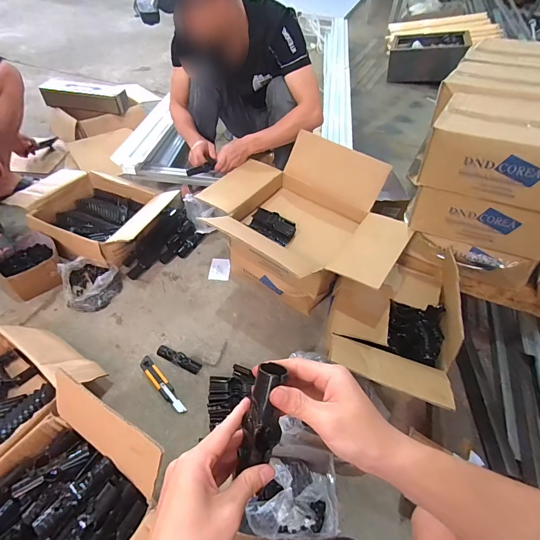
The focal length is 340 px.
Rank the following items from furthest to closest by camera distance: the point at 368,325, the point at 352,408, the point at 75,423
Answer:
the point at 368,325 > the point at 75,423 > the point at 352,408

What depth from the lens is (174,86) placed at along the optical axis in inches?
46.88

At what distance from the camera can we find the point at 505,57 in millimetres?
1091

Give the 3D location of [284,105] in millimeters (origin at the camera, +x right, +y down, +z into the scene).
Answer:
(45, -514, 1054)

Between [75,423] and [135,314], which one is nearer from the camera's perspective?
[75,423]

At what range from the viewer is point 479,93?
83.7cm

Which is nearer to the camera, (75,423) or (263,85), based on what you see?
(75,423)

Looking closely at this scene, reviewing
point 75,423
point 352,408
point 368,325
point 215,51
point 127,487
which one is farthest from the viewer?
point 215,51

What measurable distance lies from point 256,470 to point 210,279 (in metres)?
0.83

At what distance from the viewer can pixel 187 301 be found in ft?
3.45

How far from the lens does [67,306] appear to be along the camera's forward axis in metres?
1.02

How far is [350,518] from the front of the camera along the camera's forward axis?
69.0 cm

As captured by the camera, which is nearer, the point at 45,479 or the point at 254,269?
the point at 45,479

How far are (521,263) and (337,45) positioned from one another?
1.96 metres

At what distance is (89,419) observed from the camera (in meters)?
0.62

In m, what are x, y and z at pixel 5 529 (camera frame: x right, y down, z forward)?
(-0.451, 0.443, 0.573)

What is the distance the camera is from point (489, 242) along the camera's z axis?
2.674 feet

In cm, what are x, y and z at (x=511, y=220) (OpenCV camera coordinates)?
(54.3, -11.1, 75.5)

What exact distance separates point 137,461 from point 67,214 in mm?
953

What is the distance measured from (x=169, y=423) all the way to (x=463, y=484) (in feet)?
2.21

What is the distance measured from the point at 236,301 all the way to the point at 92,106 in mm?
1237

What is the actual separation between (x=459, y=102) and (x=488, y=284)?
49.3cm

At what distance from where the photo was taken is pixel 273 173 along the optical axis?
1068 millimetres
